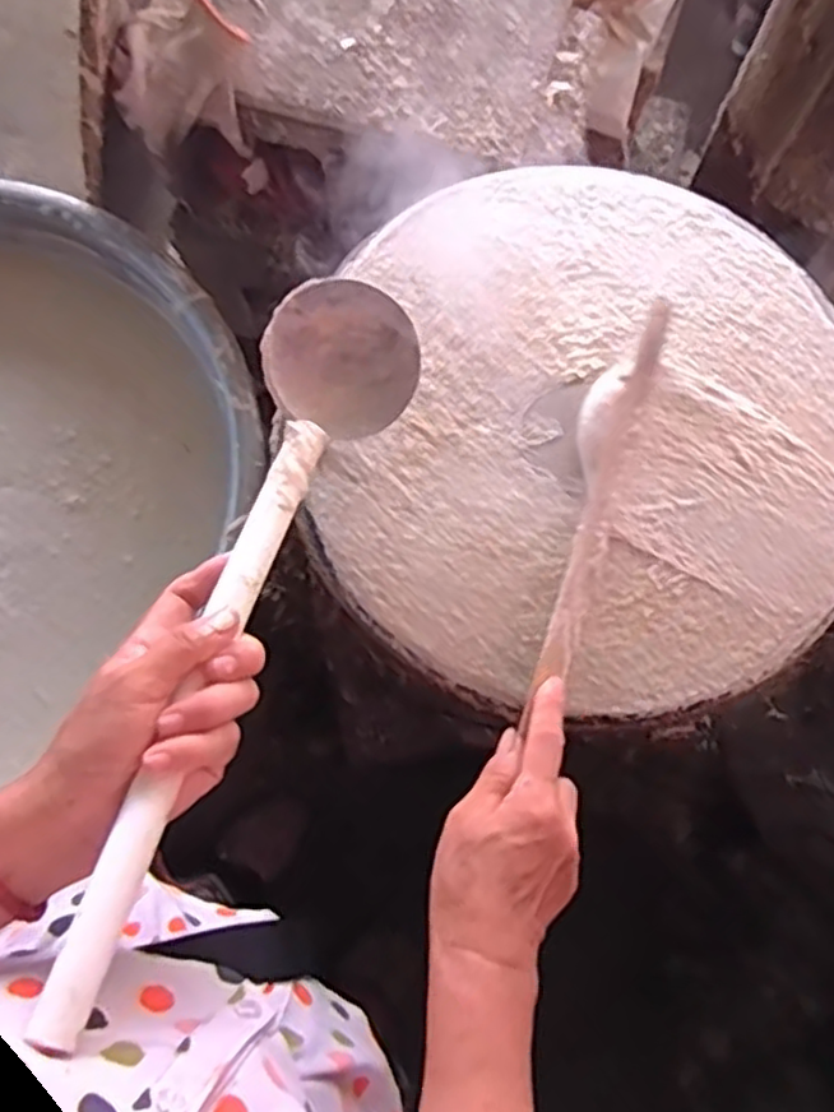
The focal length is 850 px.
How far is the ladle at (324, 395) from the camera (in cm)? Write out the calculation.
Endpoints: (394, 300), (25, 1037)
Actual size ≈ 40.1 cm
Size in the image = √((394 - 25)² + (1037 - 300)²) = 824 px
Distance = focal length × actual size / size in the image = 850 × 40.1 / 824 = 41.4 cm
